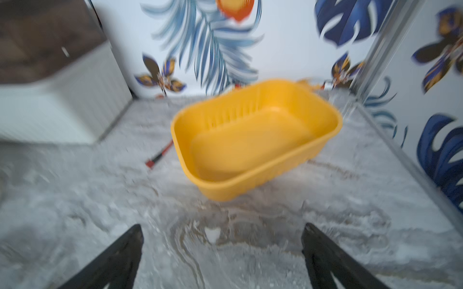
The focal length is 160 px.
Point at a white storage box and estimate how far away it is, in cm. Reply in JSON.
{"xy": [66, 107], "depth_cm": 28.2}
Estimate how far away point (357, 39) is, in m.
0.36
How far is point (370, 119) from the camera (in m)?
0.34
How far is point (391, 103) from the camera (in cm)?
33.5
